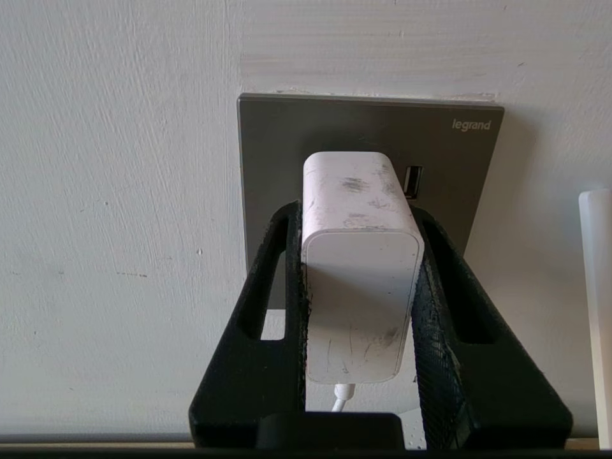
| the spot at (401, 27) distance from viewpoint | 12.6 cm |
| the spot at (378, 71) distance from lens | 13.3 cm |
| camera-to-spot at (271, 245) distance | 11.2 cm |
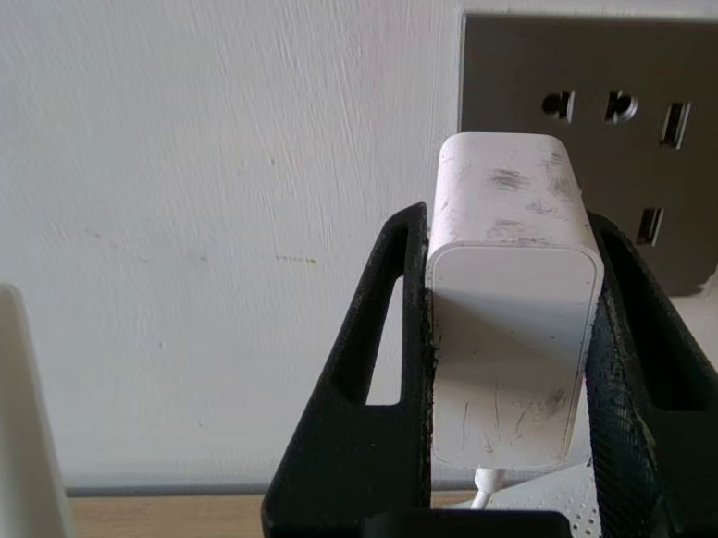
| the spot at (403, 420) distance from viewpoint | 7.9 cm |
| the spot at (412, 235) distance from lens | 11.8 cm |
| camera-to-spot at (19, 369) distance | 11.6 cm |
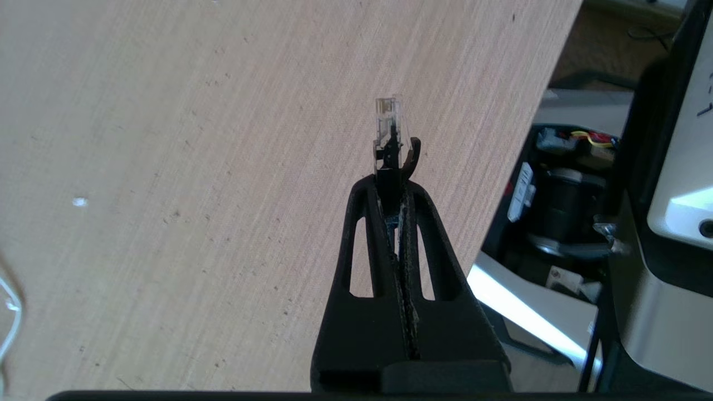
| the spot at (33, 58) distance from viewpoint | 26.1 cm |
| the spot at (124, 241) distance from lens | 23.8 cm |
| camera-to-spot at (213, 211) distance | 23.2 cm |
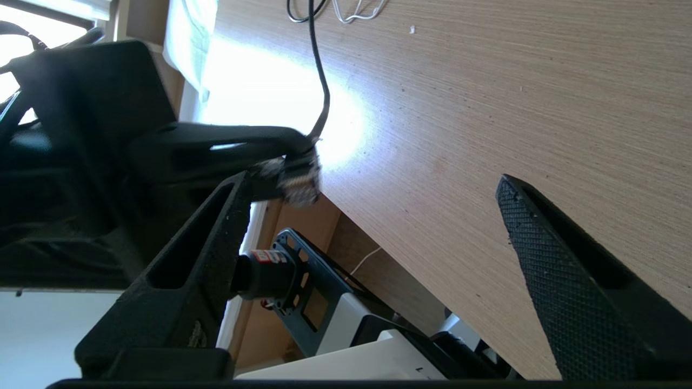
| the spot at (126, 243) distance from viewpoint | 16.1 cm |
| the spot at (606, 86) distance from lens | 26.7 cm |
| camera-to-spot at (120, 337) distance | 6.3 cm |
